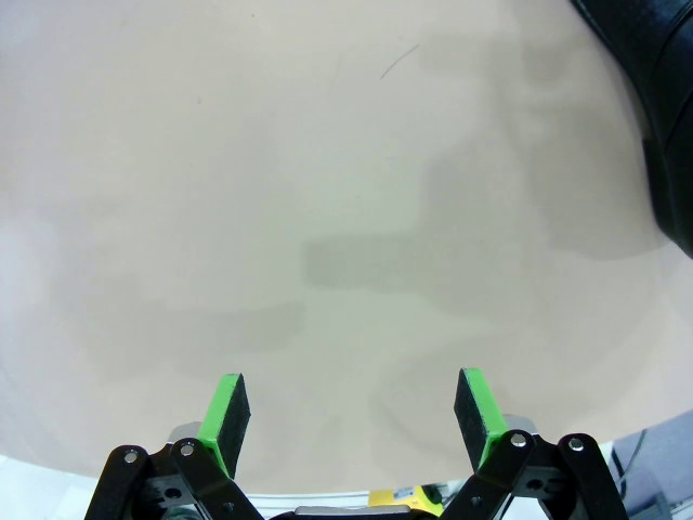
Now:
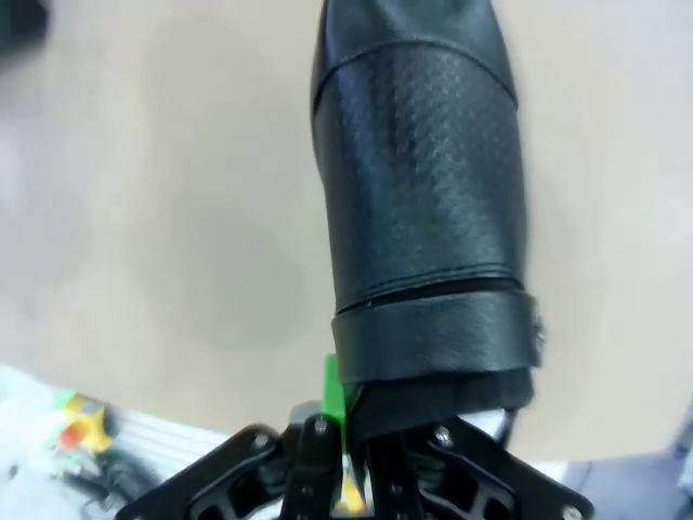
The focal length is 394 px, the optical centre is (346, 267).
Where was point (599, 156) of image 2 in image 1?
[458, 65]
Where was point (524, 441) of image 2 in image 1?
hidden
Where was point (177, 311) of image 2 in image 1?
[114, 398]
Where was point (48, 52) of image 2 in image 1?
out of view
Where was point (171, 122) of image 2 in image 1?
[32, 240]
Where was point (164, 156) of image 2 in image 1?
[41, 271]
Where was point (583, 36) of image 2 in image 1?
out of view
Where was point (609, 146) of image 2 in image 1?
[469, 44]
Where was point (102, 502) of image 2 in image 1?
out of view
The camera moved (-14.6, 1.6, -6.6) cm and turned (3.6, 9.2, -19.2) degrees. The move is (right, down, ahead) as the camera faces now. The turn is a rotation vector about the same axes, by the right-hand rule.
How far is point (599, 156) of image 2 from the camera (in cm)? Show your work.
Match in image 1: (458, 65)
Lens distortion: too large to triangulate
Estimated depth: about 26.5 cm
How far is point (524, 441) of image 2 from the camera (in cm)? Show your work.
Match in image 1: hidden, so can't triangulate
Estimated depth: about 34.5 cm
